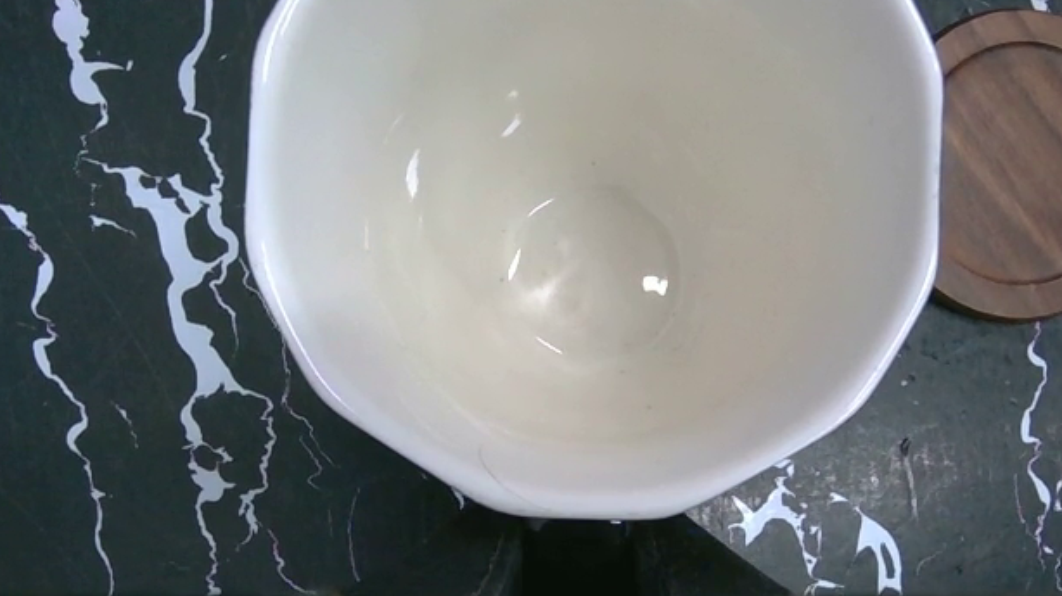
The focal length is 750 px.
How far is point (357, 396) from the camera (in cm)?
9.0
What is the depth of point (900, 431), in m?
0.220
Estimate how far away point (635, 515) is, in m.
0.089
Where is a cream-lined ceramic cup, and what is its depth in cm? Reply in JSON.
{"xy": [595, 151], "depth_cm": 12.8}
